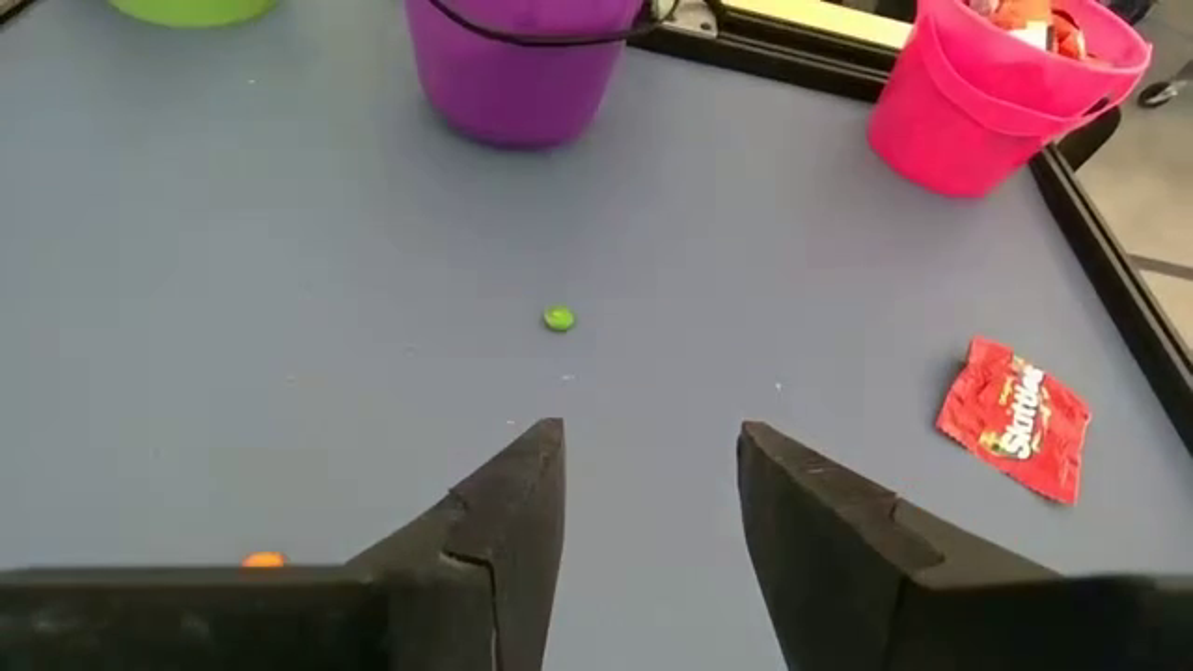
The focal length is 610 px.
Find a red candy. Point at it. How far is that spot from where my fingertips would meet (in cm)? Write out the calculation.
Where the fingertips would meet: pixel (658, 441), depth ≈ 10.9 cm
Red candy: pixel (1013, 416), depth ≈ 32.3 cm
Ahead = object depth - fingertip depth = 32.3 - 10.9 = 21.4 cm
Right of the fingertips ≈ 21.3 cm
Down from the fingertips ≈ 2.4 cm
Straight-line distance = √(ahead² + right² + down²) = √(21.4² + 21.3² + 2.4²) = 30.3 cm
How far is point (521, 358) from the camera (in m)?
0.29
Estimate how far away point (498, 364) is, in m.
0.29
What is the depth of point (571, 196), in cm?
36.7
